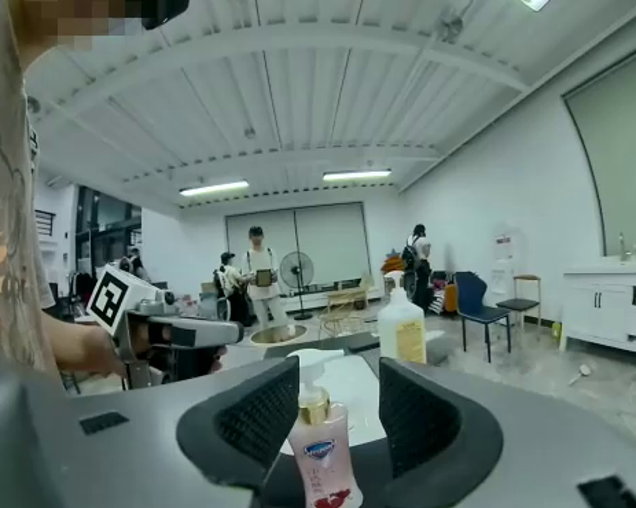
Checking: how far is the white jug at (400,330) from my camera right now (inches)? It's roughly 16.4 in from the lens.
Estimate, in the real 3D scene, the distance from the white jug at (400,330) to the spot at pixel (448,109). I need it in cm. Somewhere around 320.1 cm.
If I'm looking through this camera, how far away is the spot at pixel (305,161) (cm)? 320.7 cm or so.
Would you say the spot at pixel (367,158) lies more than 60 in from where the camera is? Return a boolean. true
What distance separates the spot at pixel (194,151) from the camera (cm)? The camera is 271.0 cm from the spot at pixel (194,151).
